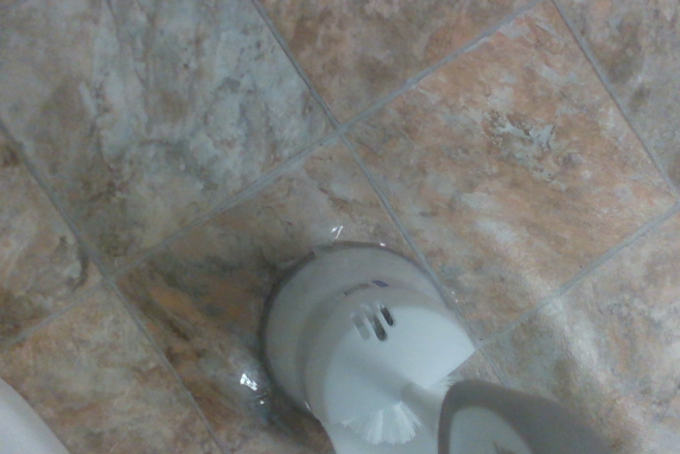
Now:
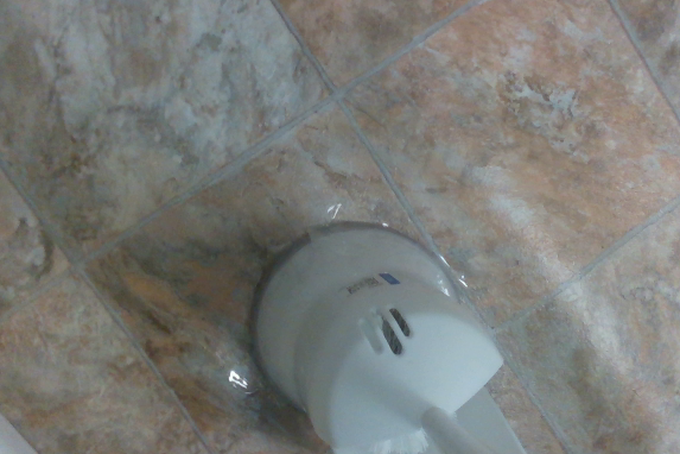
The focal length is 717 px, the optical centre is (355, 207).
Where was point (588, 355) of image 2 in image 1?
[569, 367]
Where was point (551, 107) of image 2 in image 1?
[531, 141]
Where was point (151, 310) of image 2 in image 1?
[173, 319]
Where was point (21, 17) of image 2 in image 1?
[68, 63]
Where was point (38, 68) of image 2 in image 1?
[81, 106]
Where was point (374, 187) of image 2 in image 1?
[372, 211]
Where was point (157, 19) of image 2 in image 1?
[185, 66]
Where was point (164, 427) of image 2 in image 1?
[181, 426]
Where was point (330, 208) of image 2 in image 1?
[333, 229]
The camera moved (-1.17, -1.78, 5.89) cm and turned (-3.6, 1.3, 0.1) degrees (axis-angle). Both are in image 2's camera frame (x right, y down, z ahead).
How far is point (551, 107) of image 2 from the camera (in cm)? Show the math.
Same point in image 1: (531, 141)
Lens distortion: small
Corrected for the turn = (531, 141) rotated by (3.6, -1.3, -0.1) degrees = (515, 95)
Shift in x = 515 - 551 = -36 px
Pixels from centre = 515 - 355 = 160 px
Depth = (focal length * move right - pixels from centre * move ahead) / shift = (717 * (-1.17) - 160 * 5.89) / (-36) = (-838.89 - 942.4) / (-36) = -1781.29 / (-36) = 49.5 cm
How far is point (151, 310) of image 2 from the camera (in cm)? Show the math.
Same point in image 1: (173, 319)
Lens distortion: small
Corrected for the turn = (173, 319) rotated by (3.6, -1.3, -0.1) degrees = (157, 274)
Shift in y = 274 - 310 = -36 px
Pixels from centre = 274 - 207 = 67 px
Depth = (focal length * move down - pixels from centre * move ahead) / shift = (717 * (-1.78) - 67 * 5.89) / (-36) = (-1276.26 - 394.63) / (-36) = -1670.89 / (-36) = 46.4 cm
